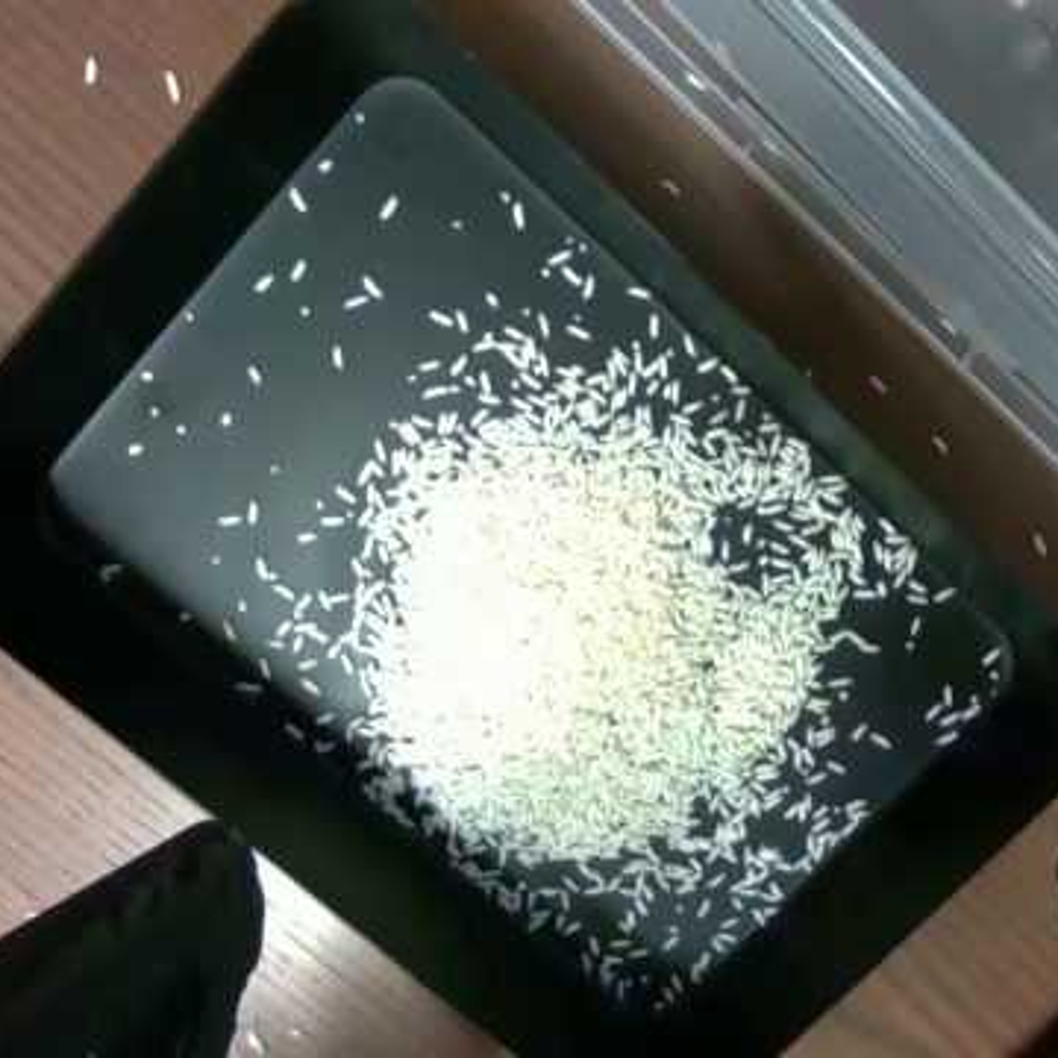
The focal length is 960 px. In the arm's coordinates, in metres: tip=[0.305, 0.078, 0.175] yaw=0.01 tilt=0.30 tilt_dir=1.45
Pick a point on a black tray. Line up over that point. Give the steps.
Black tray: at (10, 556)
Going straight down, the gripper lands at: (623, 549)
Error right in the image ≈ -0.169 m
Error up in the image ≈ -0.001 m
Image right, in the arm's axes = (cos(yaw), sin(yaw)) = (cos(0.01), sin(0.01)) = (1.000, 0.010)
Image up, in the arm's axes = (-sin(yaw), cos(yaw)) = (-0.010, 1.000)
Move = error right × image right + error up × image up = -0.169 × (1.000, 0.010) + (-0.001) × (-0.010, 1.000) = (-0.169, -0.003) m
Goal = tip + move = (0.305, 0.078) + (-0.169, -0.003) = (0.136, 0.075) m
Length of the move = √((-0.169)² + (-0.003)²) = 0.169 m
Lined up already (within 0.02 m)? 0.169 ≥ 0.02, so no
